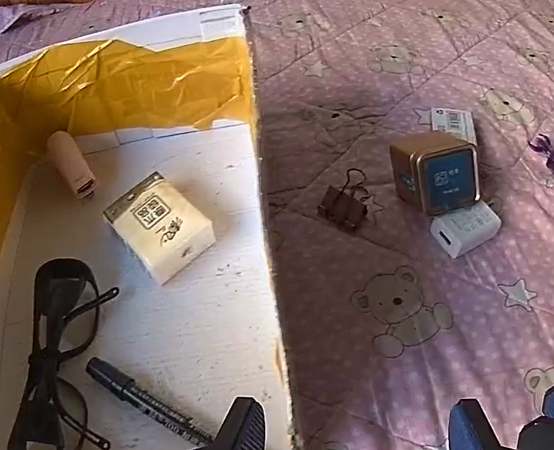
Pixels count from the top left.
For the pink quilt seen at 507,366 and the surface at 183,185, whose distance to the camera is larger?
The surface at 183,185, I'd say.
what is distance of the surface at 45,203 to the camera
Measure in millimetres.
Maybe 378 mm.
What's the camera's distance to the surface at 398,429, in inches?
That's 9.7 in.
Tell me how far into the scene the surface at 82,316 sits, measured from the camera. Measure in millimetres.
The surface at 82,316 sits about 306 mm away.
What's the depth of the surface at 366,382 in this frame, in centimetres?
Depth: 26.7 cm.
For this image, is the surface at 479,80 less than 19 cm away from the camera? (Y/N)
N
